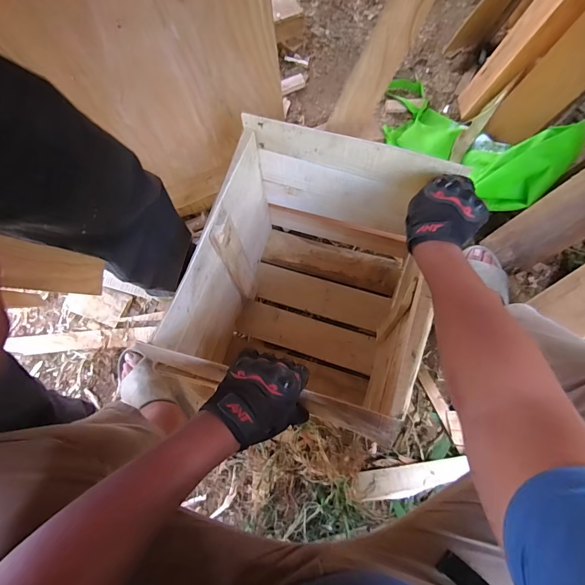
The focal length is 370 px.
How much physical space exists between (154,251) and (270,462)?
0.478 m

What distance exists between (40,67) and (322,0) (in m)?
1.108

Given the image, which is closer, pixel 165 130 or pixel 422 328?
pixel 422 328

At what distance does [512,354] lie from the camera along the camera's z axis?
346 millimetres

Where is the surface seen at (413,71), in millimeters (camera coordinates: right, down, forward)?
(377, -692, 1157)

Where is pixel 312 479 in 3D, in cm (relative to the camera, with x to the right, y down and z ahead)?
(4.2, 38.1, 75.3)

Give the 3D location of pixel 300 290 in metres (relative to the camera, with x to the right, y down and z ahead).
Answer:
(0.019, -0.005, 0.920)

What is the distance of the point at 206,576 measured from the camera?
0.387 meters

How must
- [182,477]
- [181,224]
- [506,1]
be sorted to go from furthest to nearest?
[506,1]
[181,224]
[182,477]

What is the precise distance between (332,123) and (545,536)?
24.69 inches

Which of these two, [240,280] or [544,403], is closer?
[544,403]

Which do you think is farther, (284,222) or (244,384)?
(284,222)

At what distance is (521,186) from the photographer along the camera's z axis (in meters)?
0.840

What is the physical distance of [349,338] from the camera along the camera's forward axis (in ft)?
2.905

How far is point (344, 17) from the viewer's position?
1254mm

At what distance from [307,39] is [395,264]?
828mm

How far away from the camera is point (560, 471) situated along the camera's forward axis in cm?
26.2

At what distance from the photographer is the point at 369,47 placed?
0.591 meters

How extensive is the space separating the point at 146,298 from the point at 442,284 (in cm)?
75.7

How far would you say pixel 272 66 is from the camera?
28.33 inches

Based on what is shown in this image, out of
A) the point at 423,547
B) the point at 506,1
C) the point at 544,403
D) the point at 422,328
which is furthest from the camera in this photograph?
the point at 506,1

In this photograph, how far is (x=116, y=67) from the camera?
59.9 cm

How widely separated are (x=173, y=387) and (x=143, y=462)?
1.622 ft
